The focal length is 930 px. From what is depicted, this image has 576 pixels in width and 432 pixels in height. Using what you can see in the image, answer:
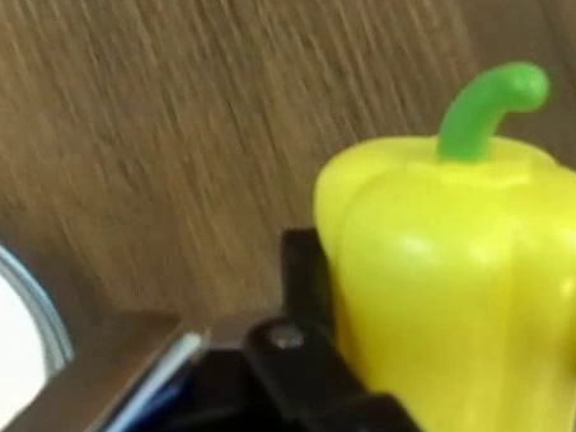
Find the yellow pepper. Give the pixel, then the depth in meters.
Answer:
(477, 300), 0.145 meters

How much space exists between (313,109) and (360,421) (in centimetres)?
13.2

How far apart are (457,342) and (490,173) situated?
3.0 cm

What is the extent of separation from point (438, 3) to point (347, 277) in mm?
99

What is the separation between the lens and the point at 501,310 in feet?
0.477

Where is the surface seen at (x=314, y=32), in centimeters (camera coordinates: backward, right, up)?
(-21.9, 0.6, 4.4)

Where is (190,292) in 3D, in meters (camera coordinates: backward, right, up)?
(-0.223, -0.023, -0.018)

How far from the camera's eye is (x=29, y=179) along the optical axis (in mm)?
210

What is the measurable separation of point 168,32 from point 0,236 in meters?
0.059

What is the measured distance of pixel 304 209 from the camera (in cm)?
22.6

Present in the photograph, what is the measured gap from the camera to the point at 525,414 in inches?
6.01

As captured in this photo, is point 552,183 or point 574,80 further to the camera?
point 574,80

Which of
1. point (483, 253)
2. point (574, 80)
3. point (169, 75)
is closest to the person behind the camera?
point (483, 253)

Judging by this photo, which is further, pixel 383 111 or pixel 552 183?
pixel 383 111

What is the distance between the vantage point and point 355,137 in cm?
22.6

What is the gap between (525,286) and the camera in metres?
0.145

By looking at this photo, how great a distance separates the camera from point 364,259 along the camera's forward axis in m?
0.149

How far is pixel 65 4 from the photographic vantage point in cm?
20.5
